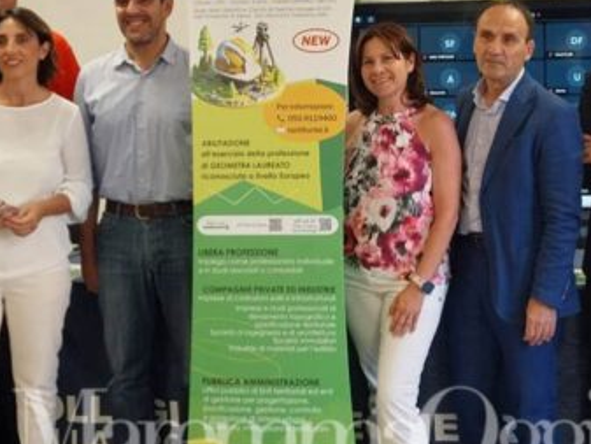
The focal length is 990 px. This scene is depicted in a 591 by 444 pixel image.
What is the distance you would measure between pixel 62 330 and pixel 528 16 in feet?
5.69

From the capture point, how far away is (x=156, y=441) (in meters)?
3.35

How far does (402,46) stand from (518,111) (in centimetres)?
38

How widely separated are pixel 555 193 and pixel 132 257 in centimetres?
128

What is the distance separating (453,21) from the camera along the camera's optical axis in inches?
192

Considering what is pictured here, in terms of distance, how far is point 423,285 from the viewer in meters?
2.74

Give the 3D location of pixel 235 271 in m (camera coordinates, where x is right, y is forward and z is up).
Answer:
(-0.17, 2.88, -0.14)

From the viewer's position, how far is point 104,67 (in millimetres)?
3141

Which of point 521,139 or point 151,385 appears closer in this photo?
point 521,139

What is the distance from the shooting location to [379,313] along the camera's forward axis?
285 cm

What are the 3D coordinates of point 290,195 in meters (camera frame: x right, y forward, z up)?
(-0.01, 2.82, 0.08)

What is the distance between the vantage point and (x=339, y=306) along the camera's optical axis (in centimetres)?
283

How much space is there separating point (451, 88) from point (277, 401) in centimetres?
262

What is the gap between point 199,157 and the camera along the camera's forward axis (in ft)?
9.33

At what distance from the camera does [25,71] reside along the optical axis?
2956 millimetres

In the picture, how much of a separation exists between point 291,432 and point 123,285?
2.26 ft

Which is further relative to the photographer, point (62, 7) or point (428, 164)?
point (62, 7)

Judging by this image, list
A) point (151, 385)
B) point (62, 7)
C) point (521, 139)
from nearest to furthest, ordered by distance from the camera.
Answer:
point (521, 139) → point (151, 385) → point (62, 7)

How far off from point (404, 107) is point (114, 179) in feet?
3.02

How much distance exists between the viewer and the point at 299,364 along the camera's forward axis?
9.43ft

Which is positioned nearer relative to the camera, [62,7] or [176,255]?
[176,255]

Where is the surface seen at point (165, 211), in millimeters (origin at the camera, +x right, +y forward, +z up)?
(-394, 3051, 33)

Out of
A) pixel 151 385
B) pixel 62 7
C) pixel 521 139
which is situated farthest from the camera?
pixel 62 7
